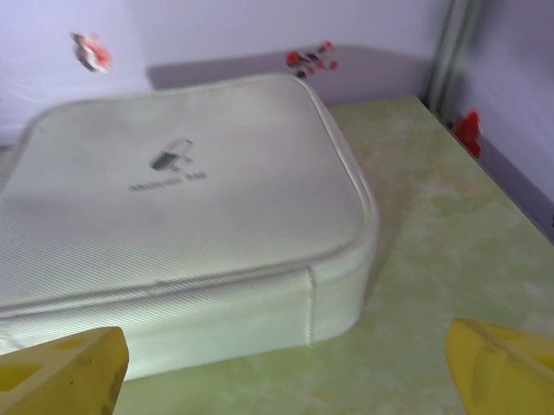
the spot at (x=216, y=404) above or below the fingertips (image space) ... below
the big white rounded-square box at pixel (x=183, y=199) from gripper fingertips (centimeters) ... 14.3
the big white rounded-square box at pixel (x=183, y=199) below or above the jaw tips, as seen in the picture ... above
